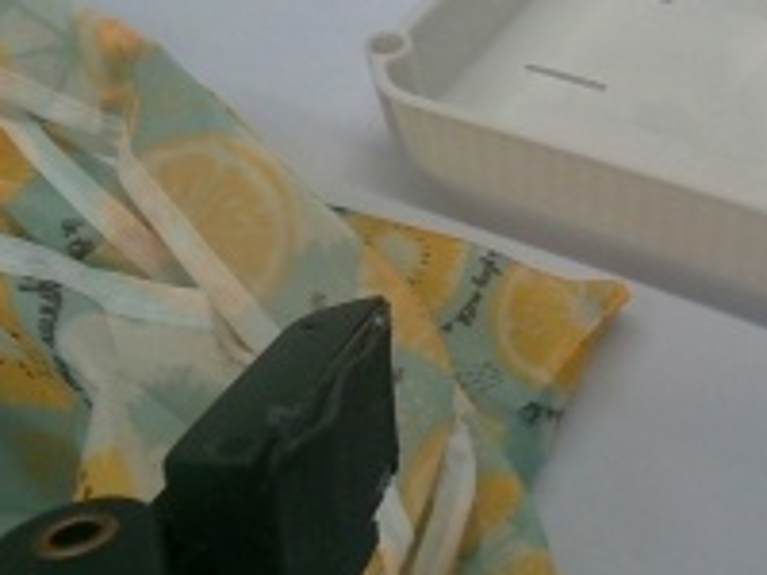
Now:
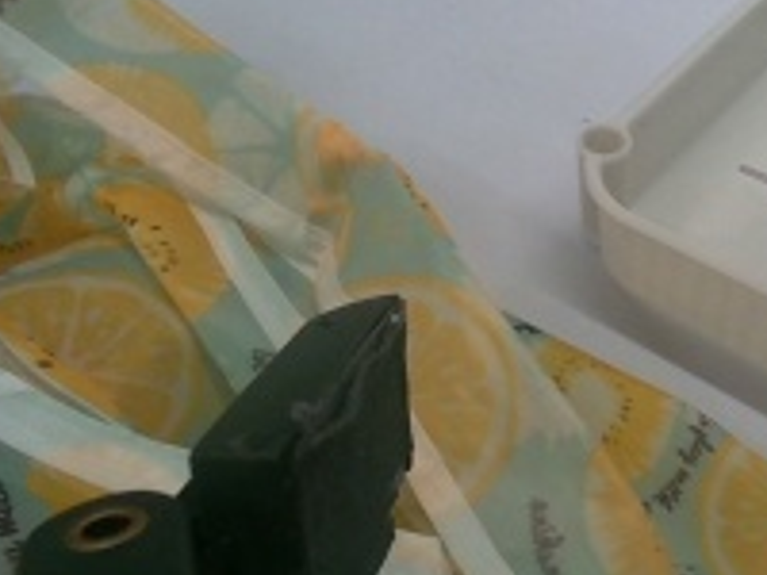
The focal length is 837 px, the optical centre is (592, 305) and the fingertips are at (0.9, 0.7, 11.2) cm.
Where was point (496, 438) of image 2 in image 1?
[279, 252]
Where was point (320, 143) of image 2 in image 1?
[100, 39]
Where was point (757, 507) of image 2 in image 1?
[538, 309]
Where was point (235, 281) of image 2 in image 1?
[41, 169]
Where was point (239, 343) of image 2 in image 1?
[50, 216]
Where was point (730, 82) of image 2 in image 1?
out of view
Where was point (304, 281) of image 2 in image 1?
[108, 167]
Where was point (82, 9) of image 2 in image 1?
out of view
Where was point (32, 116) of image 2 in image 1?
out of view
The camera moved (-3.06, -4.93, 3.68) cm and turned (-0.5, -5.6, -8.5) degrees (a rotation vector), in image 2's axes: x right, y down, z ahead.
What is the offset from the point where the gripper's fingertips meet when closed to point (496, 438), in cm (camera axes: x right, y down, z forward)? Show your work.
Same point in image 1: (279, 252)
Lens distortion: small
Corrected for the turn = (279, 252) rotated by (0.5, 5.6, 8.5) degrees = (380, 208)
Parallax in y = 208 − 438 = -230 px
Pixels from centre = 208 − 305 = -97 px
Depth = (focal length × move down − pixels from centre × move ahead) / parallax = (837 × (-4.93) − (-97) × 3.68) / (-230) = (-4126.41 − (-356.96)) / (-230) = -3769.45 / (-230) = 16.4 cm
Right of the camera = (x − centre x) × depth / focal length = (496 − 592) × 16.4 / 837 = -1.9 cm
Down from the camera = (y − centre y) × depth / focal length = (438 − 305) × 16.4 / 837 = 2.6 cm
From the fingertips = (right, down, depth) − fingertips = (-1.9, 2.6, 16.4) − (0.9, 0.7, 11.2) = (-2.8, 1.9, 5.2) cm
If I closed now, would that point be between the fingertips? no
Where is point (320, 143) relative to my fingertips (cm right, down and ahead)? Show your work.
Same point in image 1: (100, 39)
Lens distortion: small
Corrected for the turn = (100, 39) rotated by (0.5, 5.6, 8.5) degrees = (245, -17)
Parallax in y = -17 − 143 = -160 px
Pixels from centre = -17 − 305 = -322 px
Depth = (focal length × move down − pixels from centre × move ahead) / parallax = (837 × (-4.93) − (-322) × 3.68) / (-160) = (-4126.41 − (-1184.96)) / (-160) = -2941.45 / (-160) = 18.4 cm
Right of the camera = (x − centre x) × depth / focal length = (320 − 592) × 18.4 / 837 = -6.0 cm
Down from the camera = (y − centre y) × depth / focal length = (143 − 305) × 18.4 / 837 = -3.6 cm
From the fingertips = (right, down, depth) − fingertips = (-6.0, -3.6, 18.4) − (0.9, 0.7, 11.2) = (-6.9, -4.3, 7.2) cm
If I closed now, would that point be between the fingertips? no
